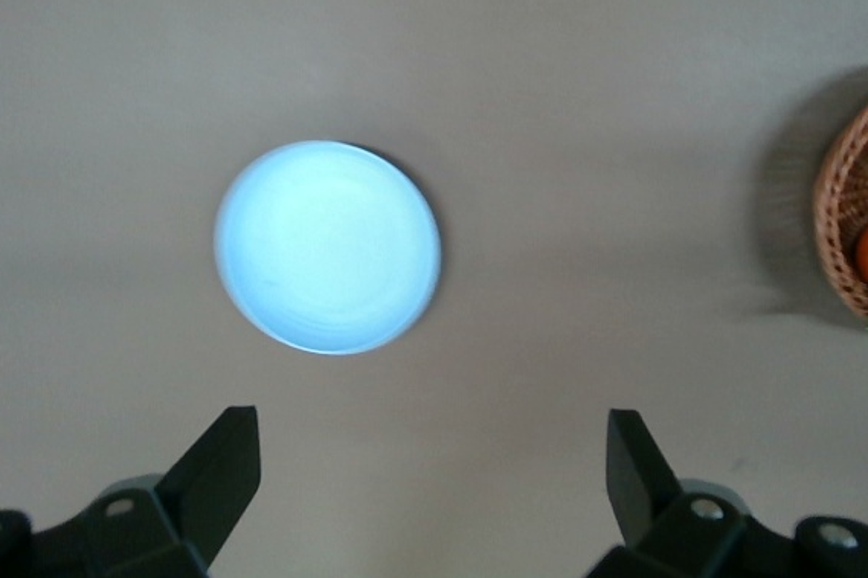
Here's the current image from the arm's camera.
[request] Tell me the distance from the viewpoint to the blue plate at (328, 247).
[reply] 21.8 in
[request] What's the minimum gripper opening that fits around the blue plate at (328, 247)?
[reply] 8.0 in
